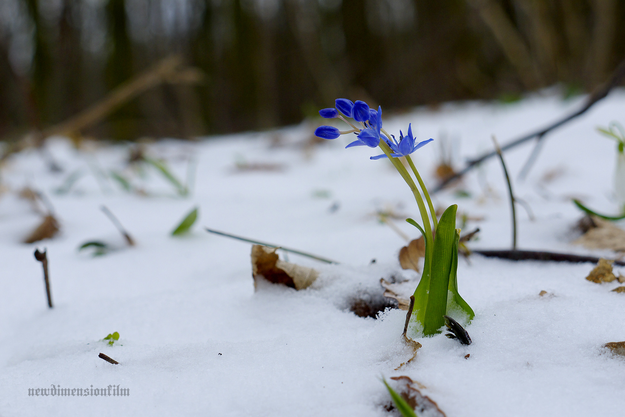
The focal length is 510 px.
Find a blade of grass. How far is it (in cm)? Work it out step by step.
Location: (271, 246)
Endpoints: (205, 228), (337, 262)
Apparent size = √((337 - 205)² + (262 - 228)²) = 136 px
Actual size ≈ 8.9 cm
Depth = focal length · actual size / apparent size = 510 · 8.9 / 136 = 33.4 cm
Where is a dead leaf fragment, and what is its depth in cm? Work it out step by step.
Location: (280, 269)
Endpoints: (251, 257), (312, 282)
Apparent size = √((312 - 251)² + (282 - 257)²) = 66 px
Actual size ≈ 4.2 cm
Depth = focal length · actual size / apparent size = 510 · 4.2 / 66 = 32.5 cm
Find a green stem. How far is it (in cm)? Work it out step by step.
Location: (424, 191)
Endpoints: (408, 154), (437, 226)
Apparent size = √((437 - 408)² + (226 - 154)²) = 78 px
Actual size ≈ 3.8 cm
Depth = focal length · actual size / apparent size = 510 · 3.8 / 78 = 24.8 cm
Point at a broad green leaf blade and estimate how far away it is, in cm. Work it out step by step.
Location: (440, 271)
Endpoints: (430, 334), (450, 205)
Apparent size = √((450 - 430)² + (334 - 205)²) = 131 px
Actual size ≈ 6.2 cm
Depth = focal length · actual size / apparent size = 510 · 6.2 / 131 = 24.1 cm
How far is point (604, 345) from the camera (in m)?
0.244
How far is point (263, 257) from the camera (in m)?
0.318
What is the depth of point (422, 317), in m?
0.258
